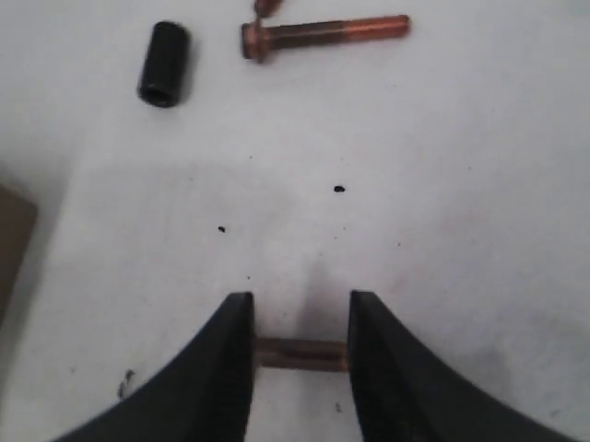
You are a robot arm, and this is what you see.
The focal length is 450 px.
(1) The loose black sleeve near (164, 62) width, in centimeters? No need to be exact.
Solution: It's about 2 cm across.
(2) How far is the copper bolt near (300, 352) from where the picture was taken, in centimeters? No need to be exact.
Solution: Around 17 cm.
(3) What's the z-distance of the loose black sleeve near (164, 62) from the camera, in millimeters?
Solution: It's roughly 213 mm from the lens.
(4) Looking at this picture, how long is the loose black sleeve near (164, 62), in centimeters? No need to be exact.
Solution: Estimated 4 cm.
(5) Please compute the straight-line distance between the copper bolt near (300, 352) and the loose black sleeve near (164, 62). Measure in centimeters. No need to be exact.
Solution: I'd say 14 cm.
